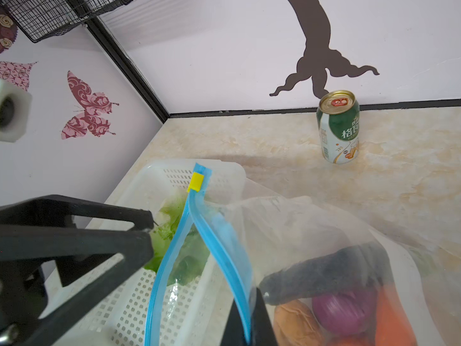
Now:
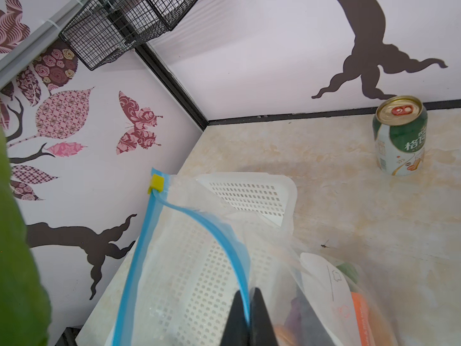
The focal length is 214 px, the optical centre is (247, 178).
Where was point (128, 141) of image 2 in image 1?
[77, 126]
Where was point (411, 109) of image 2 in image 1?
[346, 101]
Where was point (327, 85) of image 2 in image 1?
[283, 84]
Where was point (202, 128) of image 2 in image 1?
[162, 120]
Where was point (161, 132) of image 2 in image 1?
[117, 121]
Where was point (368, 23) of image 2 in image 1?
[317, 29]
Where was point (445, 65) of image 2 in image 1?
[377, 72]
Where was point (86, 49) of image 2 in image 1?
[28, 19]
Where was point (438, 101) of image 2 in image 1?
[373, 104]
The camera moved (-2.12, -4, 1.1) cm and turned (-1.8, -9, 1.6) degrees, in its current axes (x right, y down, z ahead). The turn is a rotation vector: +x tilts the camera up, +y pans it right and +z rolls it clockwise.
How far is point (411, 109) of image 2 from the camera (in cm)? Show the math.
Match in image 1: (346, 101)
Lens distortion: small, but non-square pixels can throw off triangulation
Depth ≈ 29.0 cm
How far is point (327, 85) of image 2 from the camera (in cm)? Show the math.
Match in image 1: (283, 84)
Lens distortion: small, but non-square pixels can throw off triangulation
Depth ≈ 51.0 cm
